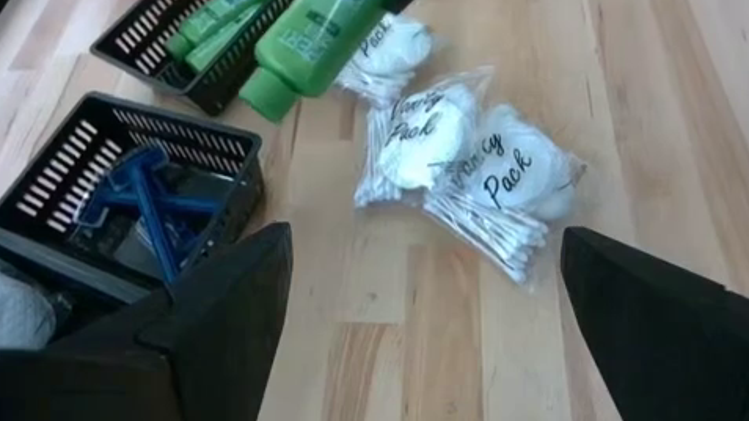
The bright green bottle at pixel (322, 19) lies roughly 136mm from the fingertips.
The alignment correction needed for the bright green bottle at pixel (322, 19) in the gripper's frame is 35mm to the left and 36mm up.
